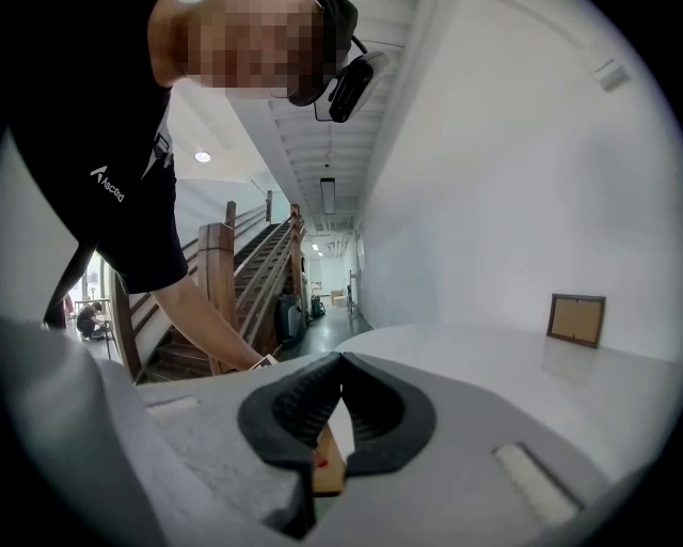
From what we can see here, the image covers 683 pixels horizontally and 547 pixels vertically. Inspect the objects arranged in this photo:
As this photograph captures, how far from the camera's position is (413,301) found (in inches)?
46.75

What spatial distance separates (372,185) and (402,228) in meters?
1.220

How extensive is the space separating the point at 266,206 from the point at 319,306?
149.50 inches

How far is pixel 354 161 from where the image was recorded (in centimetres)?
215.1

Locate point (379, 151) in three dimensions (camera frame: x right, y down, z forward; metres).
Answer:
(0.453, -1.472, 1.669)

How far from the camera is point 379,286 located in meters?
2.231

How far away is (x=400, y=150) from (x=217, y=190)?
345.3 centimetres

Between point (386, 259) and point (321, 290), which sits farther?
point (321, 290)

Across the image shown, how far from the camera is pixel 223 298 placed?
2.704ft

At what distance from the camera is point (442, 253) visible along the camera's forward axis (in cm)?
80.1

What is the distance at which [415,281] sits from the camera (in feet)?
3.779

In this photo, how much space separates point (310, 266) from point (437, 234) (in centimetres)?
394.6

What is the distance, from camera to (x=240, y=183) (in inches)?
133.82

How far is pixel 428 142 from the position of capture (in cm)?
74.4

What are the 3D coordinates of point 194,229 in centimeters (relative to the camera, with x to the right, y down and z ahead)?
(-250.0, -72.8, 212.0)

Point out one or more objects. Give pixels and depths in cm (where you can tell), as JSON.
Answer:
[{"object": "wooden staircase", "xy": [231, 288], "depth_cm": 90.4}, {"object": "table", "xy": [512, 358]}]

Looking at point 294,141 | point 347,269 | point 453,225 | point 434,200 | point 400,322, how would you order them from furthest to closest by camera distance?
point 347,269 → point 294,141 → point 400,322 → point 434,200 → point 453,225
